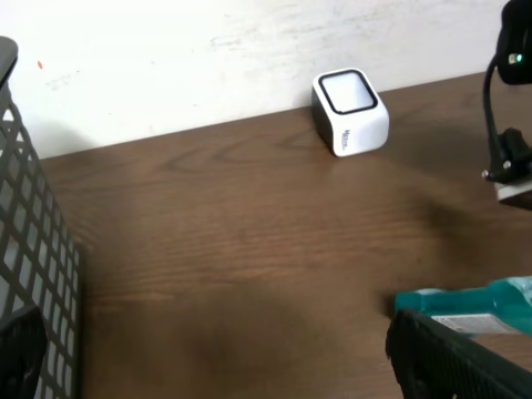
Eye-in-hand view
1. Do you know how far the fingertips are from the bottle seen at (x=517, y=306), in cm? Format: JSON
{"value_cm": 27.3}
